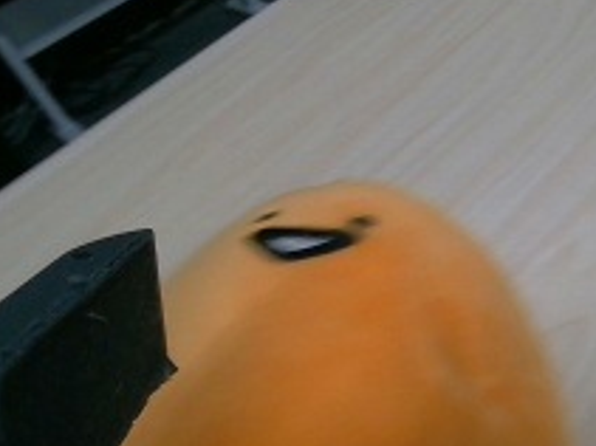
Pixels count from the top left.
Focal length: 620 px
What's the camera's distance to the point at 532,309?
It's about 23.0 centimetres away.

Taking depth into account, what's the distance between the point at 532,309 and the point at 60,422?
roughly 19.7 centimetres

From the camera, how far is the point at 591,86?
Around 30.5 centimetres.

the point at 385,156 further than 20 centimetres from cam
True or false?
true

How far is it from the point at 334,170 over to the point at 591,86?
My estimate is 14.5 centimetres.

